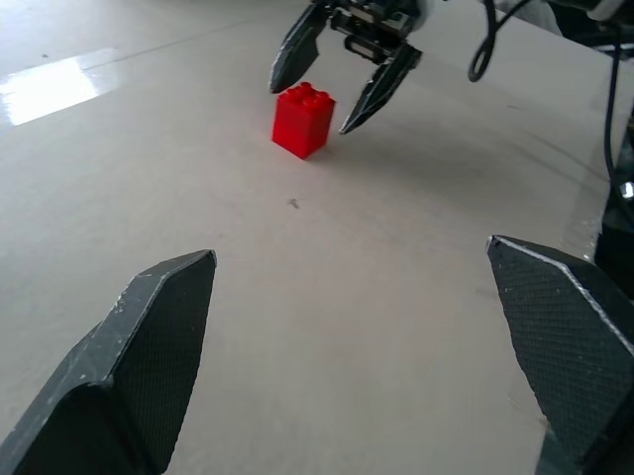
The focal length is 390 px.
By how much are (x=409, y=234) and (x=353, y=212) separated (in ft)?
0.120

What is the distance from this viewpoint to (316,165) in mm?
263

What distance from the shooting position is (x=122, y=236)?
201 mm

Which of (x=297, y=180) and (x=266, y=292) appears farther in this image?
(x=297, y=180)

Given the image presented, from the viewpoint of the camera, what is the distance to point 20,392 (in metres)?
0.146

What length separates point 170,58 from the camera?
327 millimetres

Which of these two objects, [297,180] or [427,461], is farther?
[297,180]

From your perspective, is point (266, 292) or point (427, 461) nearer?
point (427, 461)

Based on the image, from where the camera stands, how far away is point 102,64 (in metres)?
0.308

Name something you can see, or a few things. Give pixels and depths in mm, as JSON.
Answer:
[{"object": "red cube", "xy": [302, 120], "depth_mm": 254}]

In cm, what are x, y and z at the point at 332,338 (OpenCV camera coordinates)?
(0.7, 4.6, 18.2)

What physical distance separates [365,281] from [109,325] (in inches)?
6.08

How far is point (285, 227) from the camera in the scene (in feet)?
0.730

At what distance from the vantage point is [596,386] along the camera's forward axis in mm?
62

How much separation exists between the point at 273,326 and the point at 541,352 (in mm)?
123

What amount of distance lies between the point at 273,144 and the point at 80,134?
0.124 meters

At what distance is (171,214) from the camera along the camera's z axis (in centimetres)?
21.6

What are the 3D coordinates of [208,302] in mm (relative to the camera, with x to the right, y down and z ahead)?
(-27, 16, 97)
